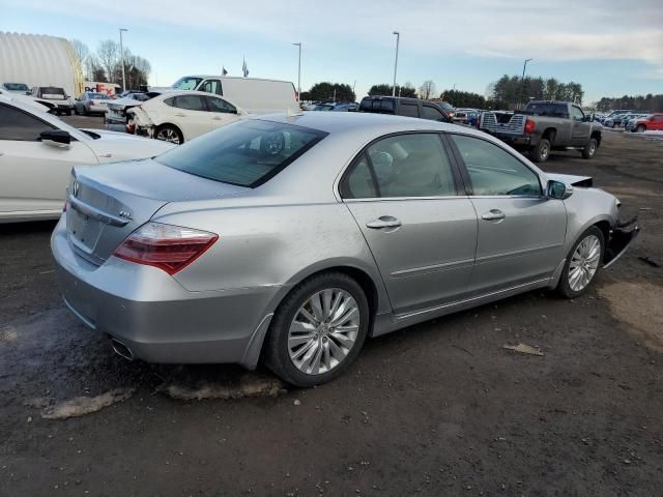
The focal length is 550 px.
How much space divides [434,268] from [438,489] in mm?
1478

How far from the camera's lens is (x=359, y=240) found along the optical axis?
3133mm

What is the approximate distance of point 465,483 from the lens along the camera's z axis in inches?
98.8

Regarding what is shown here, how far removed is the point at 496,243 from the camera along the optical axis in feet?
12.9

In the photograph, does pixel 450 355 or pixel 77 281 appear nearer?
pixel 77 281

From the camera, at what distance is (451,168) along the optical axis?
3.78 metres

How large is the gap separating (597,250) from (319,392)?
318 cm

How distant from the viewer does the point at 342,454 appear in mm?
2656

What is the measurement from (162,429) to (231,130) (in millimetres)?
2086

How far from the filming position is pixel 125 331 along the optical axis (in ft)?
8.70

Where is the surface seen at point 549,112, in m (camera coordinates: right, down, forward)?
(7.22, -4.51, 18.23)

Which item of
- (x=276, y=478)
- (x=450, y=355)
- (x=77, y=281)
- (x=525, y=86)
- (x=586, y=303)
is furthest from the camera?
(x=525, y=86)

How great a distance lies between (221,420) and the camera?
9.38 feet

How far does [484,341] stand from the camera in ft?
13.1

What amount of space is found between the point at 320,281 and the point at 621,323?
285 centimetres

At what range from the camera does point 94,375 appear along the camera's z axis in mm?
3201

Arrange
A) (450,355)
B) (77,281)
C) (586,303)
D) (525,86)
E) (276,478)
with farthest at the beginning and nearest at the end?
1. (525,86)
2. (586,303)
3. (450,355)
4. (77,281)
5. (276,478)

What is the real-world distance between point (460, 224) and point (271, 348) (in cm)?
153

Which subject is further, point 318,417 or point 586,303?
point 586,303

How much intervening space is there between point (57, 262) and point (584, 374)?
3347 mm

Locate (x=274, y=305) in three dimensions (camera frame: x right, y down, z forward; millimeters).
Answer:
(-298, 298, 2859)

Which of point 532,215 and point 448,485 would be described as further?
point 532,215

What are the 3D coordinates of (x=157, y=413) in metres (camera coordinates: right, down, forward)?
(-0.91, 0.87, 2.88)
